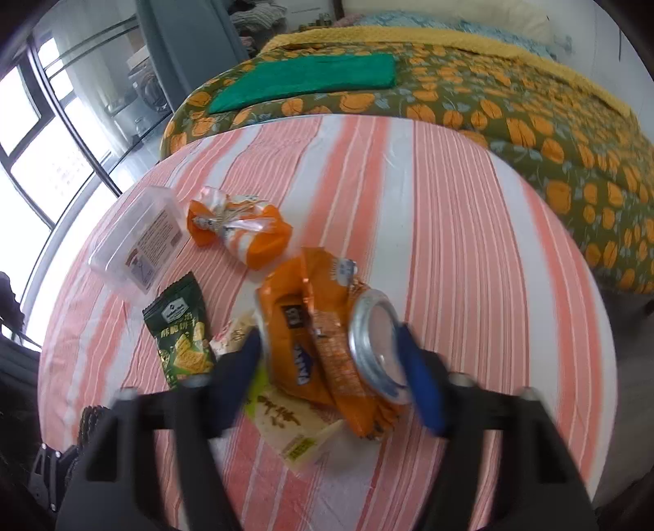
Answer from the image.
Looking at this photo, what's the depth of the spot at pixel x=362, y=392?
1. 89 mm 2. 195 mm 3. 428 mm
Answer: 1
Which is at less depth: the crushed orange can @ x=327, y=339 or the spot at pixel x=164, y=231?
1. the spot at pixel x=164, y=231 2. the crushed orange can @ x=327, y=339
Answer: 2
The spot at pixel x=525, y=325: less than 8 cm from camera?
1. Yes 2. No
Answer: 2
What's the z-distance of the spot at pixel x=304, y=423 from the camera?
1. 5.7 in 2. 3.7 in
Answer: 2
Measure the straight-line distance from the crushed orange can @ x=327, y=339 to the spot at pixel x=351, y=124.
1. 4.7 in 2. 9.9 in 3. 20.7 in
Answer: 2
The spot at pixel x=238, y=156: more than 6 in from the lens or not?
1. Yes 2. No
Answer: 1
